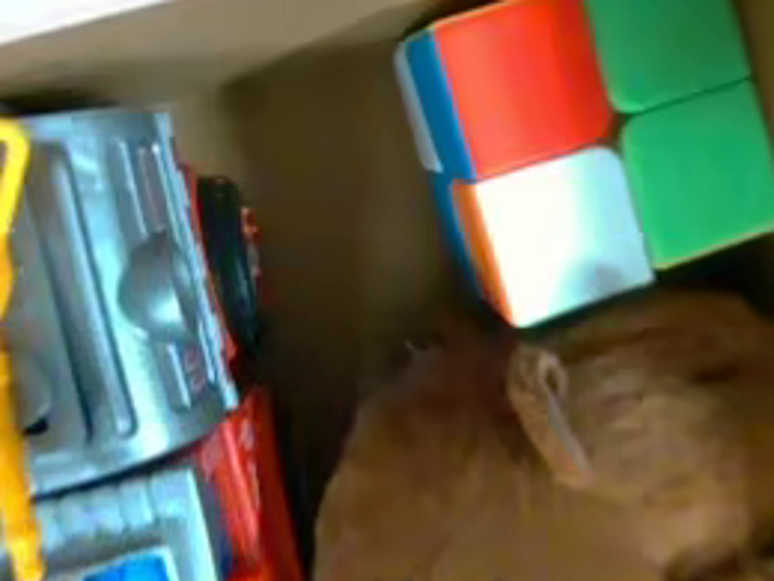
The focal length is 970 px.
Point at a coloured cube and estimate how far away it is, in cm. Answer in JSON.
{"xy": [549, 221], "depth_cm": 15.2}
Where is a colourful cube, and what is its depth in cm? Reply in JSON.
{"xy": [507, 108], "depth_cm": 14.9}
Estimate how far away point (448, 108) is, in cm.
14.9
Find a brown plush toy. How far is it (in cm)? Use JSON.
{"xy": [581, 466], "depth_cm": 14.4}
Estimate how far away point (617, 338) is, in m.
0.15
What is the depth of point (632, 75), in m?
0.15
